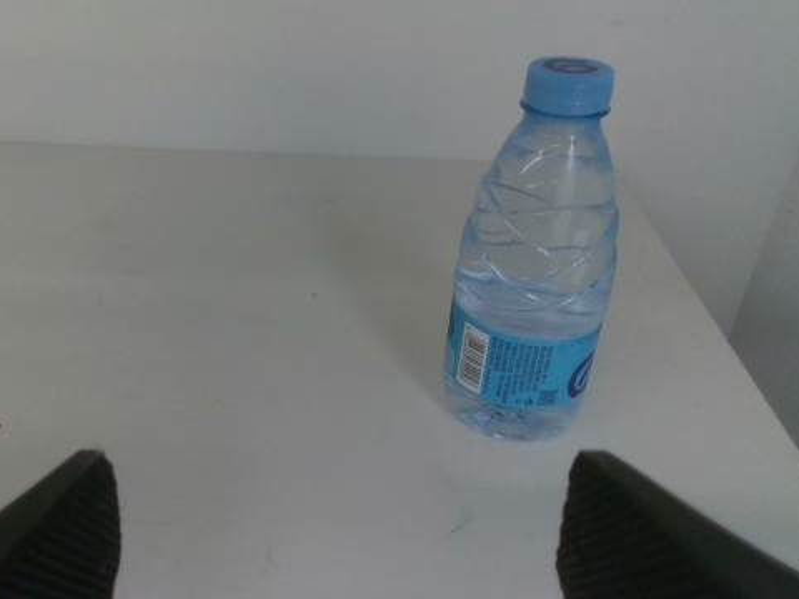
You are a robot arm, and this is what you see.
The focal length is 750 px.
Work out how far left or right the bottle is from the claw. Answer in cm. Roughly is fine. right: 8 centimeters
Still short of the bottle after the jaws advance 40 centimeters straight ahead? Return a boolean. false
